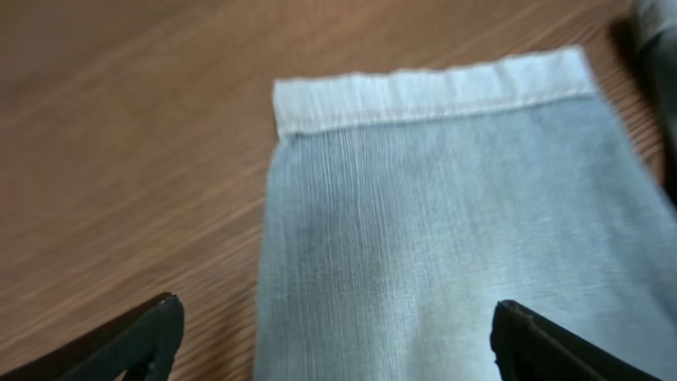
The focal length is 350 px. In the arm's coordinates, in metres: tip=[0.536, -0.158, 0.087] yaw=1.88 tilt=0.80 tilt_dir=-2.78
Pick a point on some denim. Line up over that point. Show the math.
Denim: pixel (463, 196)
Where the gripper would land: (346, 313)
Offset right in the image ≈ 0.068 m
Offset up in the image ≈ 0.064 m
Image right, in the arm's axes = (cos(yaw), sin(yaw)) = (cos(1.88), sin(1.88)) = (-0.304, 0.953)
Image up, in the arm's axes = (-sin(yaw), cos(yaw)) = (-0.953, -0.304)
Move = offset right · image right + offset up · image up = 0.068 · (-0.304, 0.953) + 0.064 · (-0.953, -0.304) = (-0.082, 0.045) m
New position = tip + move = (0.536, -0.158) + (-0.082, 0.045) = (0.454, -0.113) m
Distance to move = √((-0.082)² + 0.045²) = 0.094 m
Lined up before the move (within 0.02 m)? 0.094 ≥ 0.02, so no
